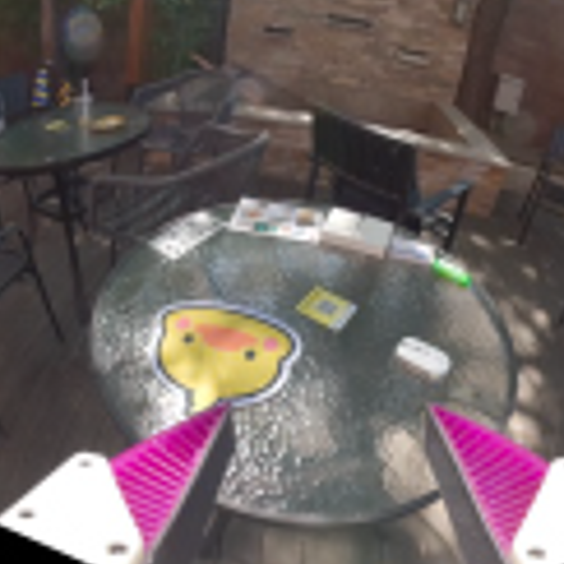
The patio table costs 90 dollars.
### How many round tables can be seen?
Two.

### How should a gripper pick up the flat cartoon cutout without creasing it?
Lift it gently by an edge.

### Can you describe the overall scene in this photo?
A gripper with bright pink pads reaches toward a round, textured glass table on what looks like a patio. Several small items lie on the table, including a flat yellow cartoon face, some papers and a white rounded object. Dark chairs and another table stand behind it, in front of a stone-like wall.

### What's the front-to-back distance from the black chair at pixel 367,173 to the point at pixel 413,2, relative to the camera? (Unit: meters) Number only.
1.90

### distance from camera to the yellow mouse mat at pixel 219,349? (Unit: meters) Number only.
0.64

### Tell me whether pixel 459,164 is closer to the camera than pixel 53,293. Return a boolean.
false

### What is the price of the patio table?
The patio table costs 90 dollars.

### Range to pixel 464,353? (Unit: meters) Number only.
0.67

